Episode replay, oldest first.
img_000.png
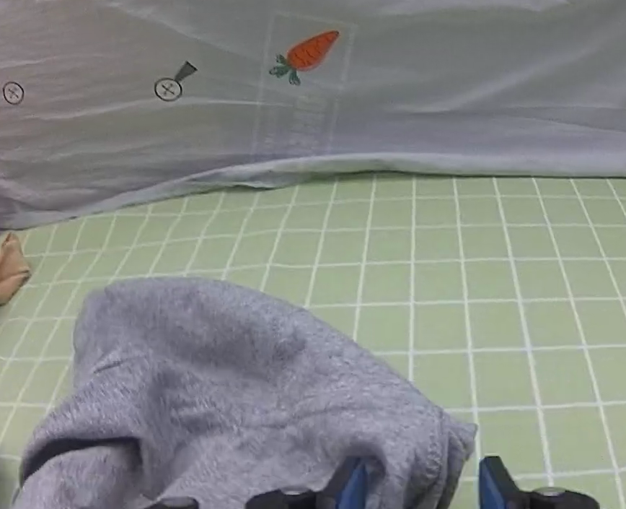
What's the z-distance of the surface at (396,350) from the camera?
347 mm
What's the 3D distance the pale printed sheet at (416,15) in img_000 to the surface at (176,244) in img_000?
304 mm
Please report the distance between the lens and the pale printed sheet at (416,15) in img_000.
454 mm
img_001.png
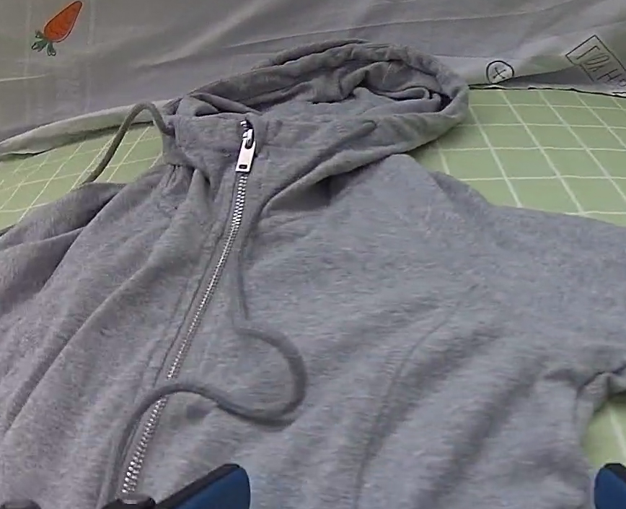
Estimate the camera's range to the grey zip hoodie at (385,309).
236 mm
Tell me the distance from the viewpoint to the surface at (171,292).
274 mm
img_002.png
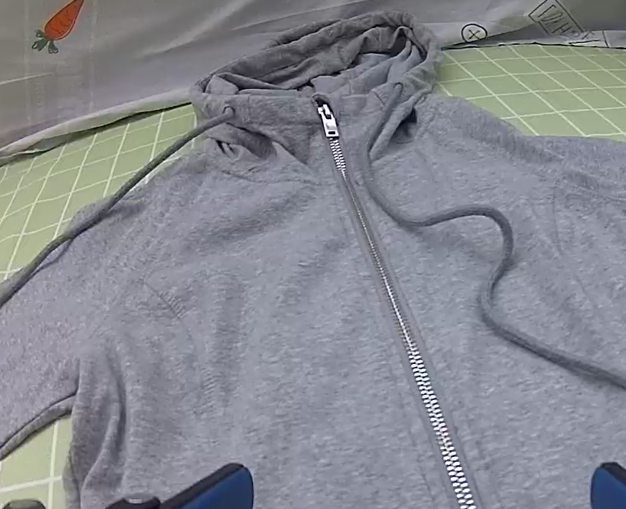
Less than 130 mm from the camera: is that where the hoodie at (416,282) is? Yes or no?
no
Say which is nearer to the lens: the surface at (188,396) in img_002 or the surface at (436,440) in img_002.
the surface at (436,440) in img_002
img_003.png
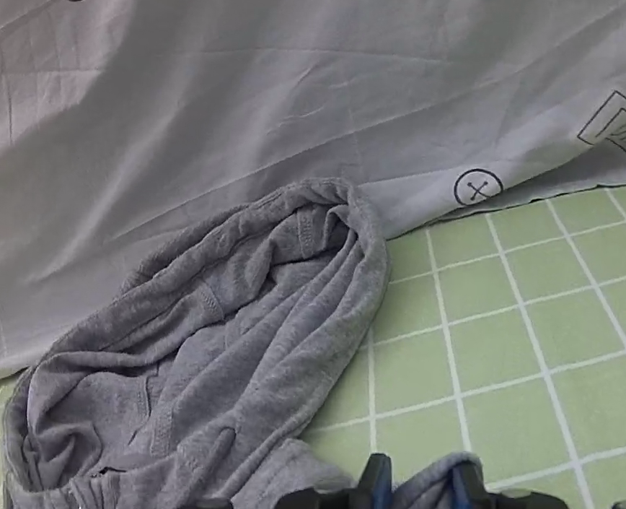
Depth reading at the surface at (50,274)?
411 mm
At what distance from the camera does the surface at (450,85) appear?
303 mm
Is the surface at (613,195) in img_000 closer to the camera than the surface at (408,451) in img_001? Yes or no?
no
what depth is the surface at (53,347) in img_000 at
420 mm
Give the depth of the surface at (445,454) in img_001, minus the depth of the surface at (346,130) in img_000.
-362 mm
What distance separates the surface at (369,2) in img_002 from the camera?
553 mm
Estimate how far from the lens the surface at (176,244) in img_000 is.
497 mm
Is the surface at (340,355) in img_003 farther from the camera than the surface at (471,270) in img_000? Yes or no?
no
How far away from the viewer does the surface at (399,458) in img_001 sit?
179 mm
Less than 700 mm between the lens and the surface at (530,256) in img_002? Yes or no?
yes
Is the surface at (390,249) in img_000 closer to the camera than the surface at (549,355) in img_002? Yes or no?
no
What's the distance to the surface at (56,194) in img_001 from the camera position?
436 mm
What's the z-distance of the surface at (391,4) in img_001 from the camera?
483 mm
